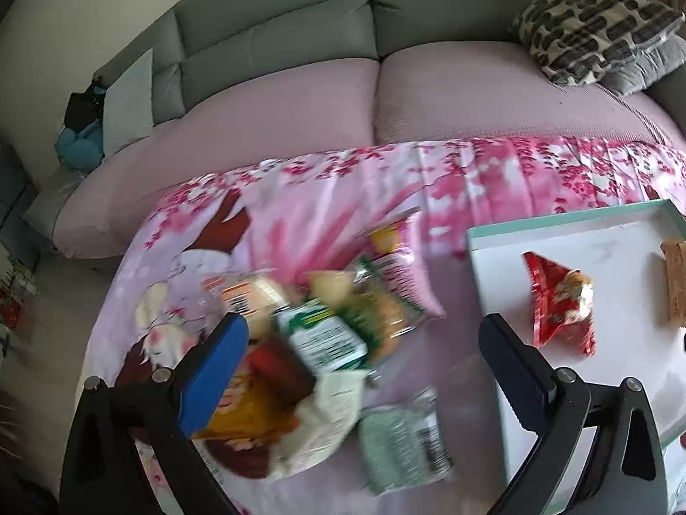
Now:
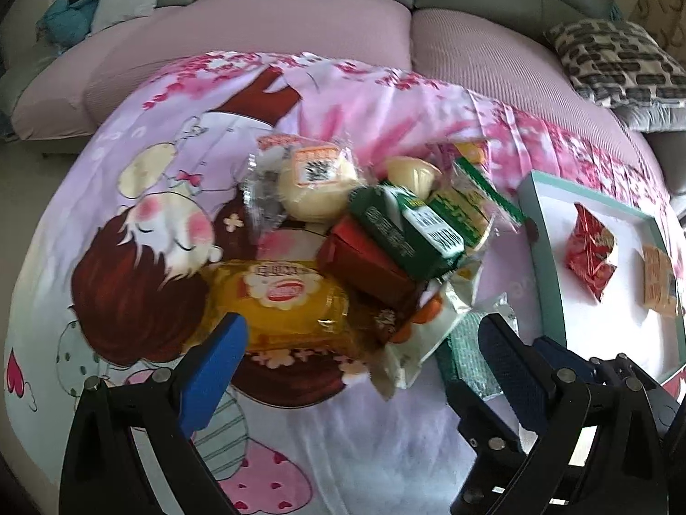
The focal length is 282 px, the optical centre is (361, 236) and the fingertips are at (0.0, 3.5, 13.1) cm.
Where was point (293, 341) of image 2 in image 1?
[232, 436]
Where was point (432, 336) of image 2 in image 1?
[295, 442]
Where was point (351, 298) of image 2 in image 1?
[269, 404]
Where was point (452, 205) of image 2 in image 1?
[354, 311]
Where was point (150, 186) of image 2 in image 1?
[154, 320]
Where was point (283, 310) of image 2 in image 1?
[222, 414]
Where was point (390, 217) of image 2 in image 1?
[284, 340]
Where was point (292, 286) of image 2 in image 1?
[229, 396]
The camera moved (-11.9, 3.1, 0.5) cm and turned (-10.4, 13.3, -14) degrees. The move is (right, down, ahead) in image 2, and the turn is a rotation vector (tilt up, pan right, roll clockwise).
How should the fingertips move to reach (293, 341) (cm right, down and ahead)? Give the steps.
In image 1: (232, 436)
Lens distortion: too large to triangulate
Estimated depth: about 13.8 cm
Right of the camera: about -3.6 cm
Down from the camera: about 5.5 cm
Offset = (right, down, depth) - fingertips = (-3.6, 5.5, 13.8) - (0.0, 3.5, 13.1) = (-3.6, 2.0, 0.7) cm
If I closed now, would that point be between the fingertips? no
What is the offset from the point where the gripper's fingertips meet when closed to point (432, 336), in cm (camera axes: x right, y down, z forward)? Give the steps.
In image 1: (295, 442)
Lens distortion: too large to triangulate
Estimated depth: about 11.8 cm
Right of the camera: about 3.2 cm
Down from the camera: about 4.5 cm
Offset = (right, down, depth) - fingertips = (3.2, 4.5, 11.8) - (0.0, 3.5, 13.1) = (3.2, 1.0, -1.3) cm
If I closed now, would that point be between the fingertips? maybe
